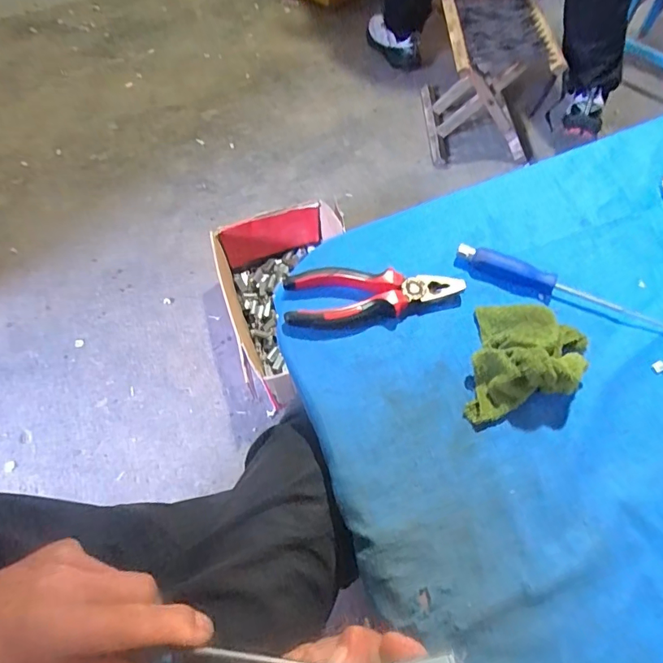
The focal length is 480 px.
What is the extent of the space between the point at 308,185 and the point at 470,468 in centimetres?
112.5

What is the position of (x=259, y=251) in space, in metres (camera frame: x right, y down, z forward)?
(-0.170, -0.190, 1.136)

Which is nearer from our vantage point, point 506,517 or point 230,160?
point 506,517

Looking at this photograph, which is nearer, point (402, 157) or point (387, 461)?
point (387, 461)

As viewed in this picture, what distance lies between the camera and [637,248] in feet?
1.511

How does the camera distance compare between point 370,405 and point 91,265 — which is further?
point 91,265

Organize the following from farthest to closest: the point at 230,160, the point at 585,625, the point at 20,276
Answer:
the point at 230,160 → the point at 20,276 → the point at 585,625

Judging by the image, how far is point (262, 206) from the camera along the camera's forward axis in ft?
4.318

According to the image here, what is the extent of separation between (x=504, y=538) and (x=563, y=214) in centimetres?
31.5

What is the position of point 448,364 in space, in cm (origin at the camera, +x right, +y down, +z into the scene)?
(9.9, 2.8, 40.5)

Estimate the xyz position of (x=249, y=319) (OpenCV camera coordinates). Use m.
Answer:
(-0.189, -0.028, 1.121)

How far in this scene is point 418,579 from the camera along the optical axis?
335 mm

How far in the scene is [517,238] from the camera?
0.465 metres

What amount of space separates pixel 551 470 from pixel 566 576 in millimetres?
72

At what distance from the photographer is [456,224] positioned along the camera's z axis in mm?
476

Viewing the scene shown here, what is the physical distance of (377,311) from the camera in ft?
1.385

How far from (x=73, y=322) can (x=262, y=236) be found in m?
0.491

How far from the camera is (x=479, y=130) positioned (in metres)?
1.468

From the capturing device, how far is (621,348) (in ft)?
1.346

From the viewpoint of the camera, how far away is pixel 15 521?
0.399 meters

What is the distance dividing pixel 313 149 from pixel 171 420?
0.866 meters

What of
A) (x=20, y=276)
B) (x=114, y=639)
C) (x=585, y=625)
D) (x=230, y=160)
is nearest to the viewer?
(x=114, y=639)

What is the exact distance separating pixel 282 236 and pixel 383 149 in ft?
1.674
